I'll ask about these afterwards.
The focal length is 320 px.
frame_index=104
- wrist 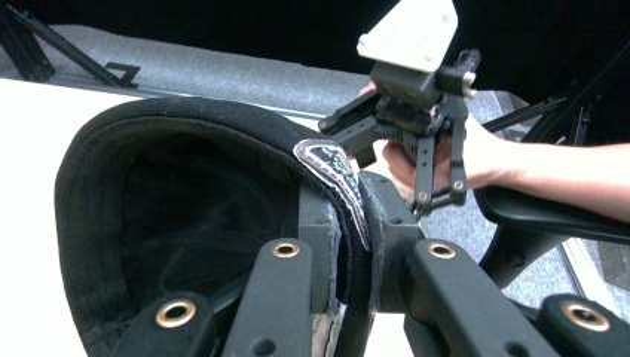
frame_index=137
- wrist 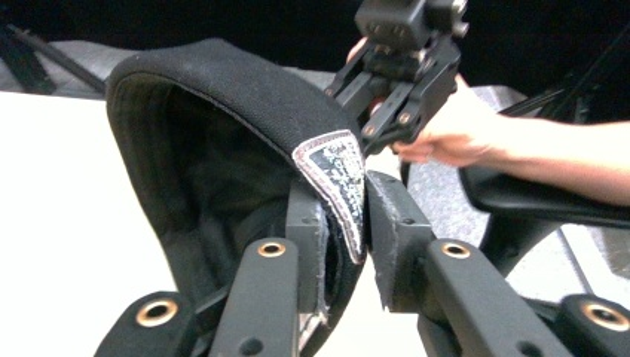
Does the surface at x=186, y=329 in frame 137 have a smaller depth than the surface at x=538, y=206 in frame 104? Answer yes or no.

yes

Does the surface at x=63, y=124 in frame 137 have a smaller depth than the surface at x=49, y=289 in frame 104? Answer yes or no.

no

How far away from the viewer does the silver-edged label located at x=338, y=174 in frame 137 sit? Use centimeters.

9.2 centimetres

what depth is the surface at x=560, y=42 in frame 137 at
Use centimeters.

129.9 centimetres

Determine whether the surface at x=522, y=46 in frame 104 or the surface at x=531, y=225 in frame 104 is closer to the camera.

the surface at x=531, y=225 in frame 104

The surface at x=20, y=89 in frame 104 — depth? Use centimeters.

44.2 centimetres

